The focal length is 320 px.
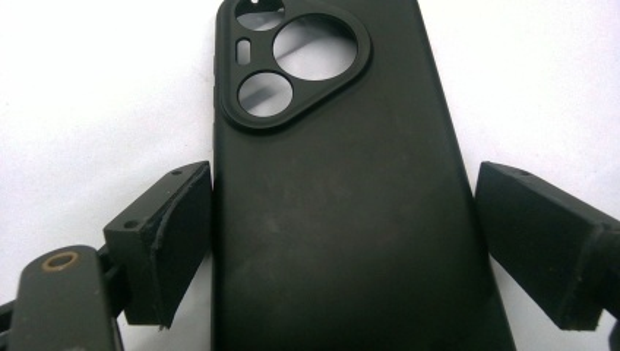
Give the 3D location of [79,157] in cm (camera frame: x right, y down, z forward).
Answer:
(-8.0, -0.6, 11.0)

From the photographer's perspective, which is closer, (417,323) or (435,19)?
(417,323)

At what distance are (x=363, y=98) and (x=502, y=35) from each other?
2.78 inches

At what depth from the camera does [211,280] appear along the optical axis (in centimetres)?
8.5

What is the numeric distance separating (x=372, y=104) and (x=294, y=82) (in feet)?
0.089

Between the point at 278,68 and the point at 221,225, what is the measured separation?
58 mm

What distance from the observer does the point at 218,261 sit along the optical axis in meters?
0.082

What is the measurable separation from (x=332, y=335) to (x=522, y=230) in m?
0.050

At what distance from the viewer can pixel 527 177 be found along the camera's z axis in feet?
0.247

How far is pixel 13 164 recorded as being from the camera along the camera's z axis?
109mm

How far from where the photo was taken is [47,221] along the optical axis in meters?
0.102

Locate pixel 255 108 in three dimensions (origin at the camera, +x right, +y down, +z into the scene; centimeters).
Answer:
(-2.0, -2.4, 11.4)

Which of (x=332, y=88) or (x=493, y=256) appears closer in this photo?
(x=493, y=256)

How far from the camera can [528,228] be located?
0.071 m

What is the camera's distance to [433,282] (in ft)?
0.254

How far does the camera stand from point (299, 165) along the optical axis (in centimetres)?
9.9

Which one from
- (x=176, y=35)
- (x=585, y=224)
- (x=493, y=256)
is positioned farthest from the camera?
(x=176, y=35)

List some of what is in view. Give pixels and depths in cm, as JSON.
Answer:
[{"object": "black phone case", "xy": [344, 212], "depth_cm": 8.3}]
